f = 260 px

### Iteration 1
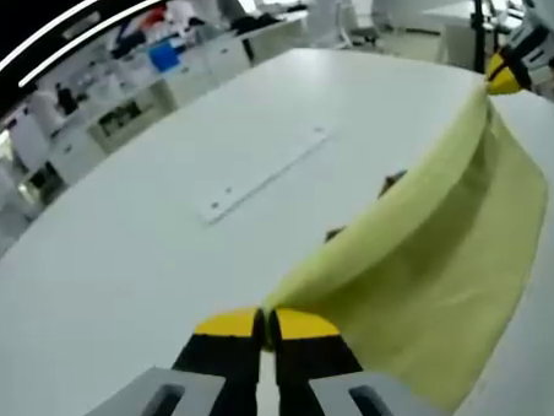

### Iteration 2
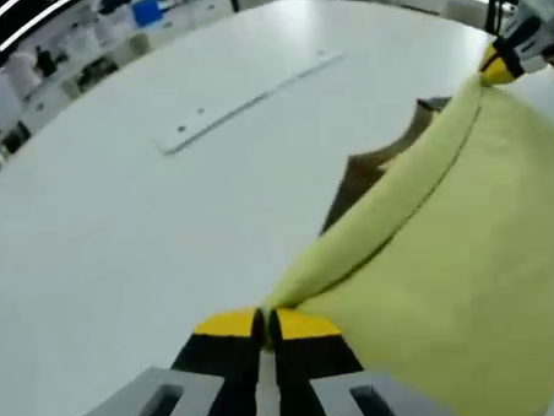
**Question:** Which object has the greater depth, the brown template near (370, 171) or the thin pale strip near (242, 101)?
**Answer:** Between the thin pale strip near (242, 101) and the brown template near (370, 171), the one that lies farther from the camera is the thin pale strip.

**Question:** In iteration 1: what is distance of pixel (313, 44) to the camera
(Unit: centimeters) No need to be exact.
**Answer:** Pixel (313, 44) lies at roughly 200 cm from the camera.

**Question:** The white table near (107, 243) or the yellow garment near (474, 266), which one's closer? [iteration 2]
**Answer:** Checking the yellow garment near (474, 266) against the white table near (107, 243), the one with less depth is the yellow garment.

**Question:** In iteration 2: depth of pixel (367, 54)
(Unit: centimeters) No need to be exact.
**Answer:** Relative to the camera, pixel (367, 54) sits at a depth of 32 cm.

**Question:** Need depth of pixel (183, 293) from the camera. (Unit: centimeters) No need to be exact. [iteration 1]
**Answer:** Pixel (183, 293) sits 30 cm from the camera.

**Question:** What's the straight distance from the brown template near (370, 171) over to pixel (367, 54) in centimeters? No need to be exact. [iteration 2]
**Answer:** The real-world distance between the brown template near (370, 171) and pixel (367, 54) is approximately 25 cm.

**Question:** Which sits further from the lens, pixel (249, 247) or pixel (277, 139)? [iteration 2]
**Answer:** Depth comparison of pixel (277, 139) and pixel (249, 247): the farther is pixel (277, 139).

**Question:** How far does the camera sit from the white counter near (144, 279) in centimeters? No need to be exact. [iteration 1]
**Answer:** The distance between the camera and the white counter near (144, 279) comes out to 33 cm.

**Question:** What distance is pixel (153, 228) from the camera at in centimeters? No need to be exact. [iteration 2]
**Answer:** From the lens, pixel (153, 228) is about 19 cm away.

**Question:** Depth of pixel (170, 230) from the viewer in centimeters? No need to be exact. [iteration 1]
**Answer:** The distance between the lens and pixel (170, 230) is 39 cm.

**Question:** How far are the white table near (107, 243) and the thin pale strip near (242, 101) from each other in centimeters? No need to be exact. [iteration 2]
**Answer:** The estimated distance from the thin pale strip near (242, 101) to the white table near (107, 243) is 21 cm.

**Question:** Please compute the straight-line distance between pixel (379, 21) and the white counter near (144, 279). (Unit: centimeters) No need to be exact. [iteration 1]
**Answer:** The vector from pixel (379, 21) to the white counter near (144, 279) has a length of 374 cm.

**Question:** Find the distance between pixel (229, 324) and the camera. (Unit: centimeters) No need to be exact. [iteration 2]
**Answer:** Looking through the camera, pixel (229, 324) is about 10 cm away.

